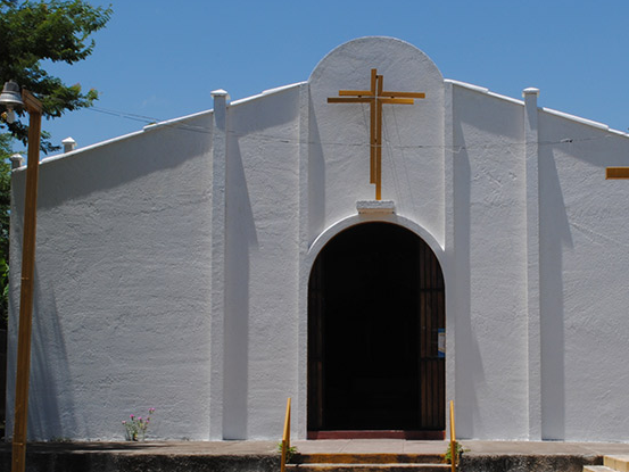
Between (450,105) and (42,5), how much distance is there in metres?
6.59

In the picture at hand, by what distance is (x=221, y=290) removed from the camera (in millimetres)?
17129

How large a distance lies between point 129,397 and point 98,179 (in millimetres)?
3444

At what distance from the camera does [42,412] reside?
17.3m

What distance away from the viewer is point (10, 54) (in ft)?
54.4

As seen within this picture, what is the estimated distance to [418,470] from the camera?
1495 cm

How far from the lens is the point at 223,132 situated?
17.6 meters

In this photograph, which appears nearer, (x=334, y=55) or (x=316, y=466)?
(x=316, y=466)

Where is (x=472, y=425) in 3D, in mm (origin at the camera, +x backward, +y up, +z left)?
(-16961, -2925, -2435)

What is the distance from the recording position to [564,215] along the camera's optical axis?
17220mm

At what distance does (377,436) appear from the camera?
56.8 feet

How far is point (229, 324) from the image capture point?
17.1 metres

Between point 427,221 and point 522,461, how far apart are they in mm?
4353

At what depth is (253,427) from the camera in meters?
17.1

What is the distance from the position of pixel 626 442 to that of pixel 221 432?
617 cm

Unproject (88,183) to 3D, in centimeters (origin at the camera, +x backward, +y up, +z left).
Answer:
(-1765, 82, 354)

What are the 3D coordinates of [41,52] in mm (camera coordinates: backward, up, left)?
(-17217, 2793, 4155)

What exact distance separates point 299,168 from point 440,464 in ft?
17.2

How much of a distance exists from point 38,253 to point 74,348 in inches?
62.4
